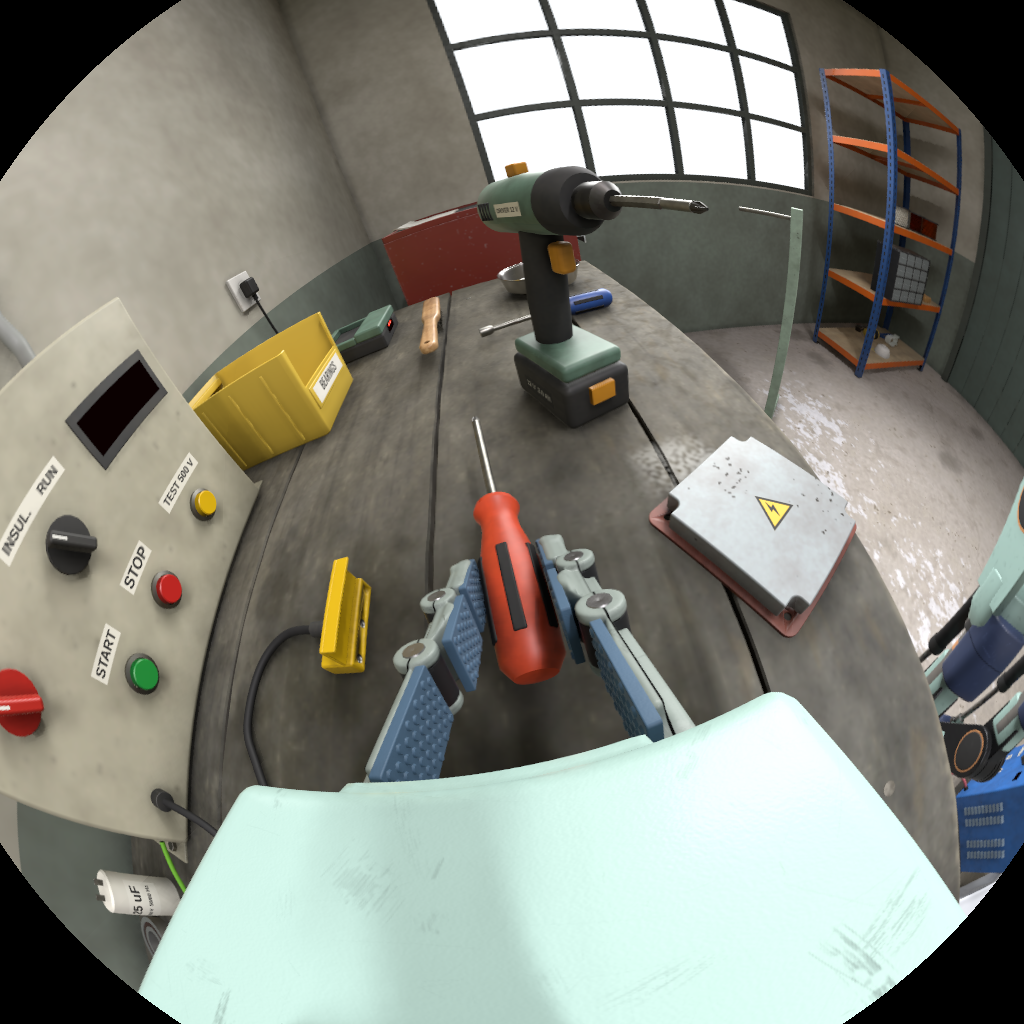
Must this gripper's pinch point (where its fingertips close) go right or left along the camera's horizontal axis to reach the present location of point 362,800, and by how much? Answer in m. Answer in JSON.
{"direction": "left", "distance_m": 0.022}

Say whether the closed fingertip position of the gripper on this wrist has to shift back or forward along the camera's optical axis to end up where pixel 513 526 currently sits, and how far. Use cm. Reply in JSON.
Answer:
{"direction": "forward", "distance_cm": 2.1}

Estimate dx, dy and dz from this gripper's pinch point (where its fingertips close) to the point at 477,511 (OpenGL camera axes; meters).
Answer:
(-0.019, 0.035, -0.036)

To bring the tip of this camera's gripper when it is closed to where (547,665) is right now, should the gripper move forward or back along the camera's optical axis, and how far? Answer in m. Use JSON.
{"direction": "back", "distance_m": 0.028}

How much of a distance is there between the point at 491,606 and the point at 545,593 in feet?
0.081

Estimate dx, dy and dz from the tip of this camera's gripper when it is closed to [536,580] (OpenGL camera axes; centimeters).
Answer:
(1.1, 0.4, 0.3)

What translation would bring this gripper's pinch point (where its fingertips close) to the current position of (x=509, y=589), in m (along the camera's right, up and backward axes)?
(-0.001, 0.001, 0.009)

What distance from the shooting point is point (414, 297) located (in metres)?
0.805

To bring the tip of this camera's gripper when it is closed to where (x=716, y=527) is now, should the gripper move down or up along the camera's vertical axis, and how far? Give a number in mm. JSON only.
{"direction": "up", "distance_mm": 26}

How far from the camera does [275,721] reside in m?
0.197

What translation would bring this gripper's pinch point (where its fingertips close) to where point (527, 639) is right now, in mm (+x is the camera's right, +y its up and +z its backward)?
(6, -16, 25)

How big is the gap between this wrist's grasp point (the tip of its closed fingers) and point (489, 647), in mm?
62

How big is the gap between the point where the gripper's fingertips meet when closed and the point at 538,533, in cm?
8.8

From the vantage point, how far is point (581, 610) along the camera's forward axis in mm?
106

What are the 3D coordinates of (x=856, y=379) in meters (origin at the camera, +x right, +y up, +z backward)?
(1.972, 0.758, -1.343)

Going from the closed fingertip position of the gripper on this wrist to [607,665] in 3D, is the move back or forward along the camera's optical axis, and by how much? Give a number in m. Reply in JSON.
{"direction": "back", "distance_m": 0.084}

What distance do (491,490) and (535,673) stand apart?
4.42 inches

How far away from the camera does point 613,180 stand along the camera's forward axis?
1229mm

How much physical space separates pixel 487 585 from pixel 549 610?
0.032 meters

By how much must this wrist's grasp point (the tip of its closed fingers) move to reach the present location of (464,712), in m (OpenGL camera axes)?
(-0.027, -0.078, -0.018)
